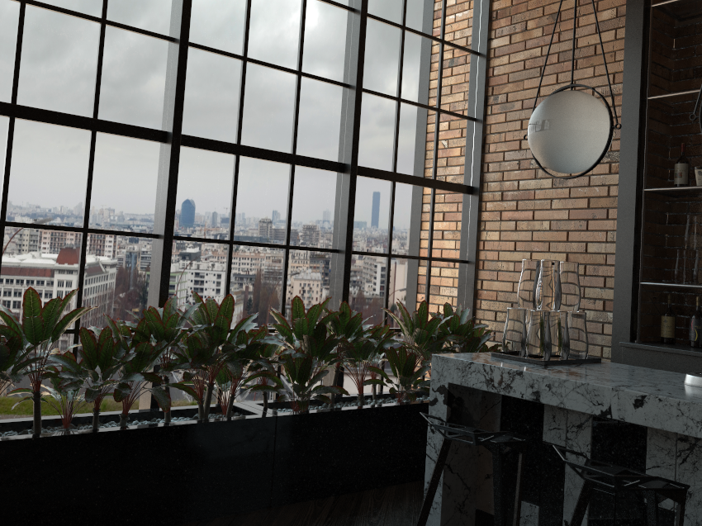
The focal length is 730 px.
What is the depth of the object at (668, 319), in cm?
446.7
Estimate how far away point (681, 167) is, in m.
4.469
